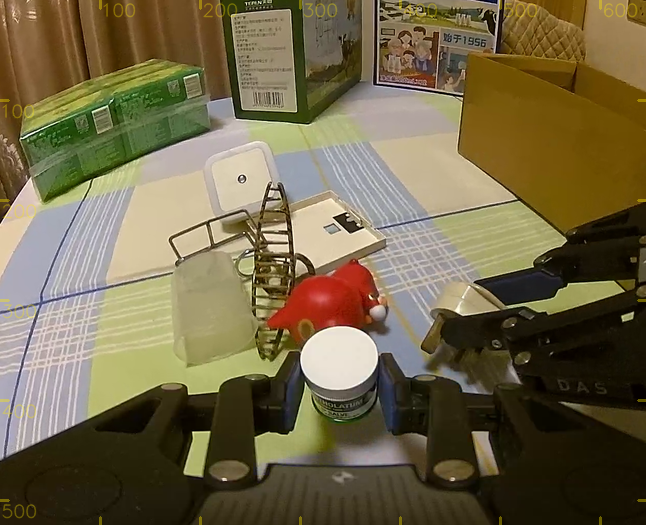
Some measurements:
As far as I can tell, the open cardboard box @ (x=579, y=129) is 251 mm from the camera.
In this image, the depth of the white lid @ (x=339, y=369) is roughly 137 mm.
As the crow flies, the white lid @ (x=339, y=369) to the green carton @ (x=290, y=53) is 449 mm.
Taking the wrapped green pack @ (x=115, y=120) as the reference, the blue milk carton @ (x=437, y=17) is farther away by 125 mm.
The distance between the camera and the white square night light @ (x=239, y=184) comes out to 319 mm.
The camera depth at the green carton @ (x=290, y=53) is 453 mm.
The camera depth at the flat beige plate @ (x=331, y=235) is 321 mm.
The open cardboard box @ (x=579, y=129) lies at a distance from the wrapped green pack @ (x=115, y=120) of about 506 mm.
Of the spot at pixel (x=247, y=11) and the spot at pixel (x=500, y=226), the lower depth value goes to the spot at pixel (x=500, y=226).
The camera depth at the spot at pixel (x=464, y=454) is 63 mm.
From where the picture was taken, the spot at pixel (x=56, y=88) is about 1108 mm away.
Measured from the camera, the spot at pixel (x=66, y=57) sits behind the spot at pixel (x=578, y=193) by 775 mm.
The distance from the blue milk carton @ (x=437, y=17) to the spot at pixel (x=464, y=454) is 678 mm.
